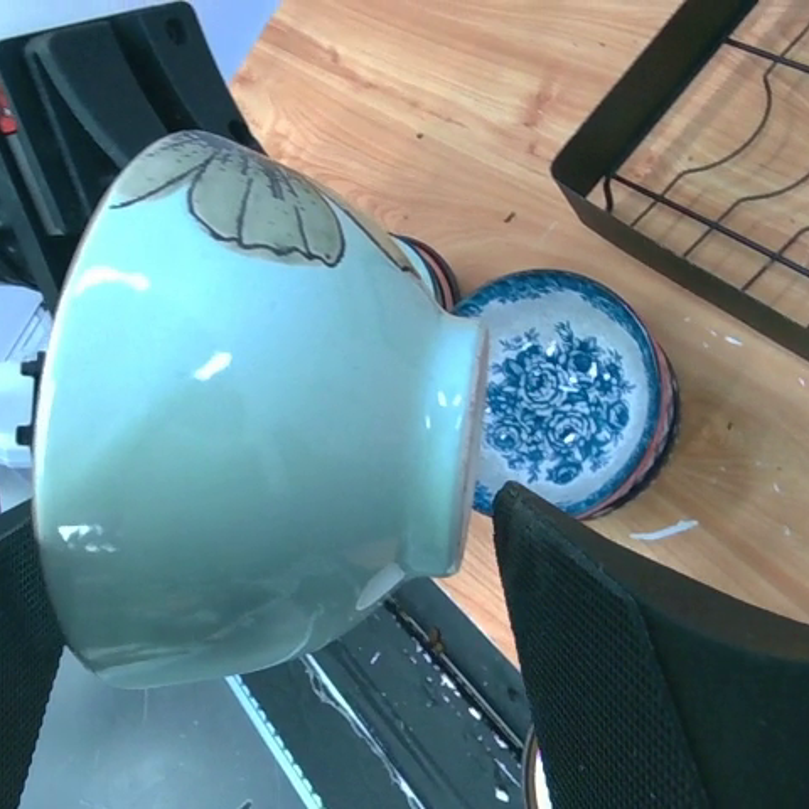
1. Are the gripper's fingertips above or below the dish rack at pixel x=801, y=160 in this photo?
below
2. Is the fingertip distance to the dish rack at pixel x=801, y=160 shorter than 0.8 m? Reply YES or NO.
YES
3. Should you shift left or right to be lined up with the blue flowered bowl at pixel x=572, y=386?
right
